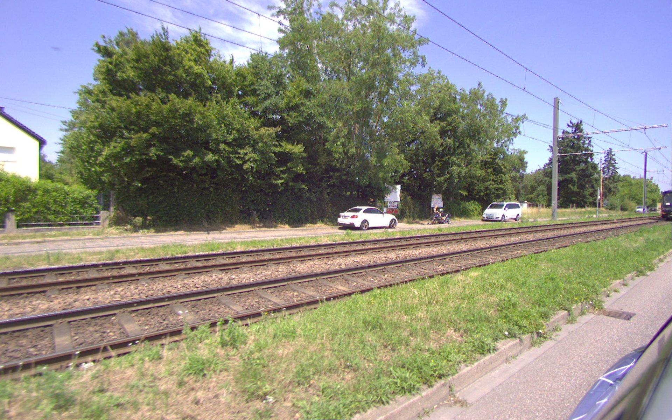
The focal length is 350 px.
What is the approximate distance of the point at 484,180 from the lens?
1511 inches

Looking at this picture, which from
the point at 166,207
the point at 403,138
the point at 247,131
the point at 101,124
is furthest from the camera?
the point at 403,138

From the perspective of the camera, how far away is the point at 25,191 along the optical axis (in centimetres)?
1408

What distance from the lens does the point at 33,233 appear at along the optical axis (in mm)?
13868

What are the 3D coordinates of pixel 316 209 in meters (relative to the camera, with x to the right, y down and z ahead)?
(-0.98, 0.20, 23.51)

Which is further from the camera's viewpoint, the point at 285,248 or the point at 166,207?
the point at 166,207

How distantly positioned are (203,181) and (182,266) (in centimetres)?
1098

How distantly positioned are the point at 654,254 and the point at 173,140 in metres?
17.4

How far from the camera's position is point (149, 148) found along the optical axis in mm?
15094

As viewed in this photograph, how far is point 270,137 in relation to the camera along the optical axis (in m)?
17.8

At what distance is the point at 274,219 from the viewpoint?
70.0ft

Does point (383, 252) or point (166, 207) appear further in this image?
point (166, 207)

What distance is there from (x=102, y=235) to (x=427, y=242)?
43.3ft

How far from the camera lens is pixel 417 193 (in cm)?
3077

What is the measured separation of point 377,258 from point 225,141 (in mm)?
11926

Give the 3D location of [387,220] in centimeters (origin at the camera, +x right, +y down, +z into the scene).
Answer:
(366, 92, 2254)

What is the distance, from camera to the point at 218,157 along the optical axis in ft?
58.0

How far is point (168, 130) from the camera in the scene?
610 inches

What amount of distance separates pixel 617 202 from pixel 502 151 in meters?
60.1

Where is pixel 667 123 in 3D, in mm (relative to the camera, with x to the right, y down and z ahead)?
(24891, -5888, 25731)

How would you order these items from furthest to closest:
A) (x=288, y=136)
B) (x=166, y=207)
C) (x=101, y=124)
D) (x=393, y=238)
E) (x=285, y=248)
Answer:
1. (x=288, y=136)
2. (x=166, y=207)
3. (x=101, y=124)
4. (x=393, y=238)
5. (x=285, y=248)

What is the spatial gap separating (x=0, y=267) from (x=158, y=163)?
914 centimetres
